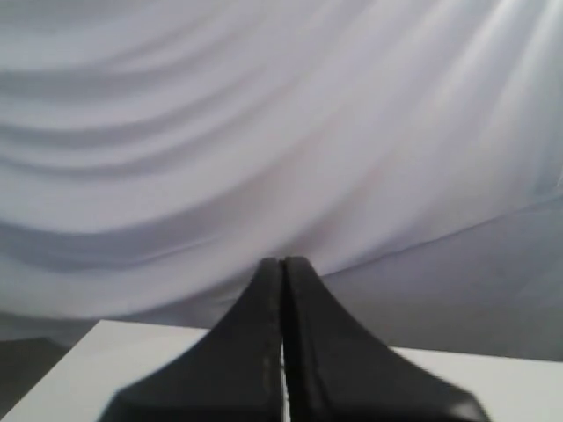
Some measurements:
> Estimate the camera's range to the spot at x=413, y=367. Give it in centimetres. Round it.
Approximately 7 centimetres.
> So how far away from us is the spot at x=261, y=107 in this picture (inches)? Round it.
Close to 45 inches.
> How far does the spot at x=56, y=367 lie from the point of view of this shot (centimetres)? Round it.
It's 77 centimetres away.
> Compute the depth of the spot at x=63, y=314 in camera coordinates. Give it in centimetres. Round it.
About 138 centimetres.
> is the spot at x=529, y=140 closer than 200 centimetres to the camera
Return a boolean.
true
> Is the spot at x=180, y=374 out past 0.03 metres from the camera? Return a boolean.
true
